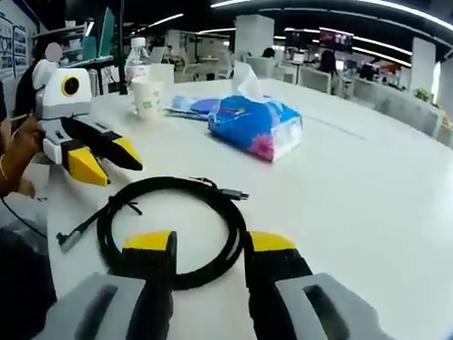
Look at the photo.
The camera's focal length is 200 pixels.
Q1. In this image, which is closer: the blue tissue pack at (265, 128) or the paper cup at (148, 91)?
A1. The blue tissue pack, by the look of it.

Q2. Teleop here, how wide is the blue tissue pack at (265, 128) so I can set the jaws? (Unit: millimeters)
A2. Somewhere near 89 mm.

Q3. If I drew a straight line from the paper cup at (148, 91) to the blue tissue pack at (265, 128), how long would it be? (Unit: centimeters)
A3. The distance is about 23.6 cm.

